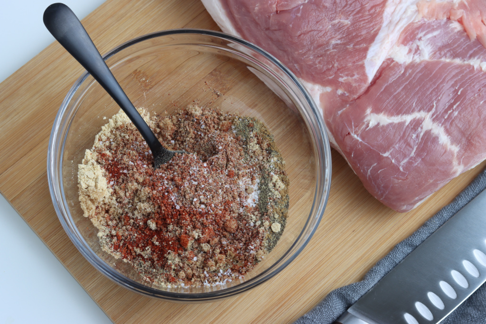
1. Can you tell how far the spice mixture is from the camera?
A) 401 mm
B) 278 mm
B)
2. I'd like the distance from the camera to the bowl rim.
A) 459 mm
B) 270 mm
B)
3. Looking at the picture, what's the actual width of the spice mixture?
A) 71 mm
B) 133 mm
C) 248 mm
B)
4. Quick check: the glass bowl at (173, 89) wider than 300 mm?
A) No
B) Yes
A)
